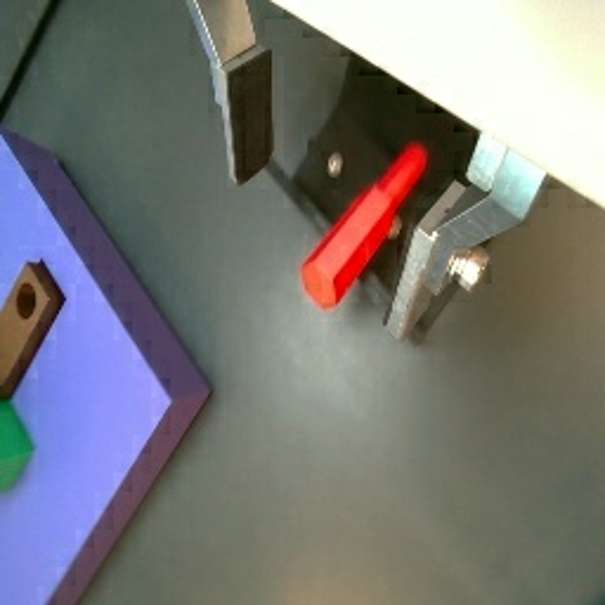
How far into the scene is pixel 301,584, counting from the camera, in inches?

10.0 inches

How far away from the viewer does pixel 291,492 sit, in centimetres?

25.9 centimetres

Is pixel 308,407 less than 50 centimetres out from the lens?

yes

